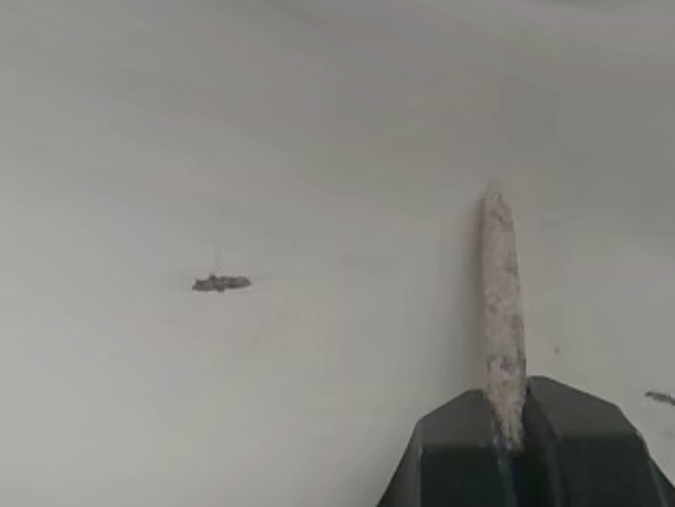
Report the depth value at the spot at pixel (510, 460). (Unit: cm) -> The spot at pixel (510, 460) sits about 7.1 cm away.
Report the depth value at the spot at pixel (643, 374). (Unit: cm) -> The spot at pixel (643, 374) sits about 10.4 cm away.
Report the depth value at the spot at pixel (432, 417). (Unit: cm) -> The spot at pixel (432, 417) sits about 8.1 cm away.
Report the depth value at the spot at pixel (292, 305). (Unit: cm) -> The spot at pixel (292, 305) sits about 11.3 cm away.
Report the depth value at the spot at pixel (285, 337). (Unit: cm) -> The spot at pixel (285, 337) sits about 11.1 cm away.
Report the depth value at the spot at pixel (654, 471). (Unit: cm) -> The spot at pixel (654, 471) sits about 6.8 cm away.
